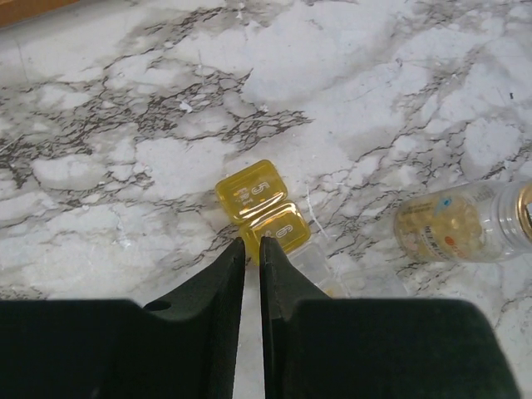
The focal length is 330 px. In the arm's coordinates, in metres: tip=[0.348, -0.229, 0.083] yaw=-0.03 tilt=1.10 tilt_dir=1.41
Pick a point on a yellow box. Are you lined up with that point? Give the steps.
Yellow box: at (262, 204)
Spot straight below the gripper: (232, 253)
Offset right in the picture ≈ 0.014 m
Offset up in the picture ≈ 0.027 m
Picture right, in the arm's axes = (cos(yaw), sin(yaw)) = (cos(-0.03), sin(-0.03)) = (1.000, -0.030)
Picture up, in the arm's axes = (-sin(yaw), cos(yaw)) = (0.030, 1.000)
Move = offset right * picture right + offset up * picture up = 0.014 * (1.000, -0.030) + 0.027 * (0.030, 1.000) = (0.015, 0.027) m
Goal = tip + move = (0.348, -0.229) + (0.015, 0.027) = (0.363, -0.202) m
Length of the move = sqrt(0.015^2 + 0.027^2) = 0.031 m
Lined up (within 0.02 m)? 0.031 >= 0.02, so no
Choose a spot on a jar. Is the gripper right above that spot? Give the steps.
Jar: at (453, 225)
Spot straight below the gripper: (232, 253)
Offset right in the picture ≈ 0.124 m
Offset up in the picture ≈ 0.014 m
Picture right, in the arm's axes = (cos(yaw), sin(yaw)) = (cos(-0.03), sin(-0.03)) = (1.000, -0.030)
Picture up, in the arm's axes = (-sin(yaw), cos(yaw)) = (0.030, 1.000)
Move = offset right * picture right + offset up * picture up = 0.124 * (1.000, -0.030) + 0.014 * (0.030, 1.000) = (0.124, 0.010) m
Goal = tip + move = (0.348, -0.229) + (0.124, 0.010) = (0.472, -0.219) m
Length of the move = sqrt(0.124^2 + 0.010^2) = 0.124 m
Lined up (within 0.02 m)? 0.124 >= 0.02, so no
